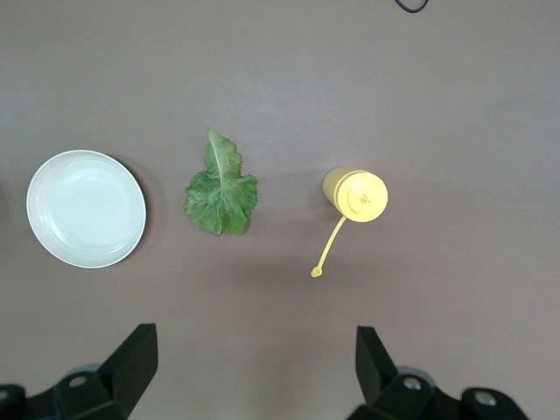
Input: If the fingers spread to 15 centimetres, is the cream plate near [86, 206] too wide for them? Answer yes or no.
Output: Yes
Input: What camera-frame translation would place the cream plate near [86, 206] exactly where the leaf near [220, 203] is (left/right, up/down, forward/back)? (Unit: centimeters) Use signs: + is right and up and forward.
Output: [+23.4, +0.4, -1.4]
